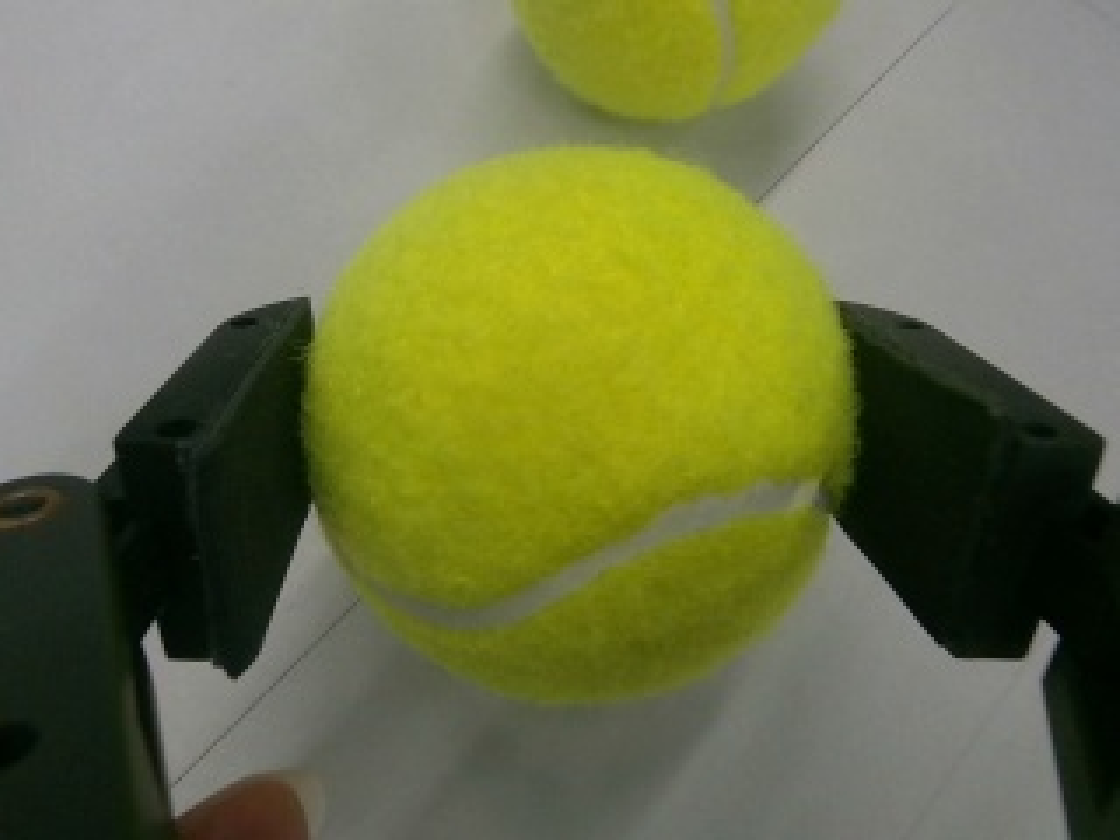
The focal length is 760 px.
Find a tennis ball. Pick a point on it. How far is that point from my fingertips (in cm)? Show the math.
Where the fingertips would meet: pixel (551, 387), depth ≈ 10.8 cm
Tennis ball: pixel (575, 407), depth ≈ 7.6 cm
Forward = object depth - fingertip depth = 7.6 - 10.8 = -3.2 cm
Right of the fingertips ≈ 0.1 cm
Down from the fingertips ≈ 0.3 cm
Total distance = √(forward² + right² + down²) = √((-3.2)² + 0.1² + 0.3²) = 3.2 cm
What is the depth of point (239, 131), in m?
0.16
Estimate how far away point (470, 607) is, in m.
0.08
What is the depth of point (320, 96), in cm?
16.3
